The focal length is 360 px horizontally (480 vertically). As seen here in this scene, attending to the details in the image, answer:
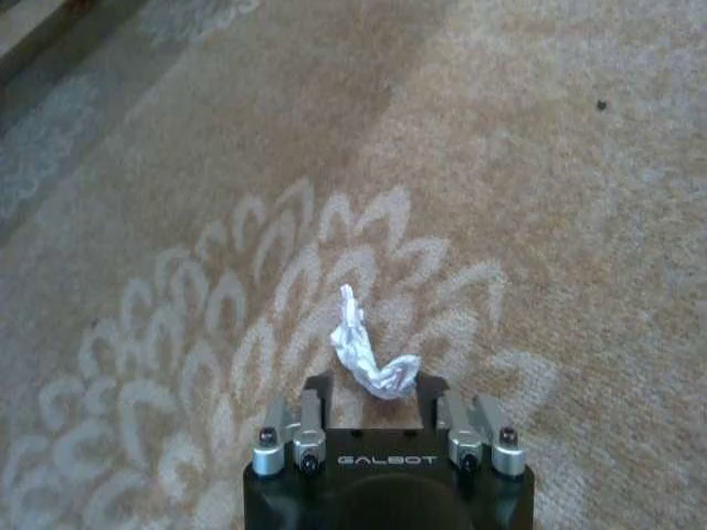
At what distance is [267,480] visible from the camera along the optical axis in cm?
14.1

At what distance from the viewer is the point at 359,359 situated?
9.11 inches

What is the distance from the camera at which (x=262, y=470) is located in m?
0.14

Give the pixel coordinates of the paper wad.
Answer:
[368, 357]

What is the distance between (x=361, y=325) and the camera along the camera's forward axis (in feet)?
0.81

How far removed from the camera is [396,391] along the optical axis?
22.3 centimetres

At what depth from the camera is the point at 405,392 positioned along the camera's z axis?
0.731 feet
